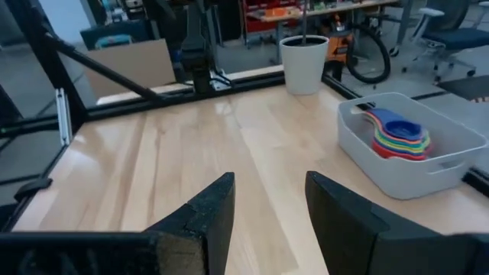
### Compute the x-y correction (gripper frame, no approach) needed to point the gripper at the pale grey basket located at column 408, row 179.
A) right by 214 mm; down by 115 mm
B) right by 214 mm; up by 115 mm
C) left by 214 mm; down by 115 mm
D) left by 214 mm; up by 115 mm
A)

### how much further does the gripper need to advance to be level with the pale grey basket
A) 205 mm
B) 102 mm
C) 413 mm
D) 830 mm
A)

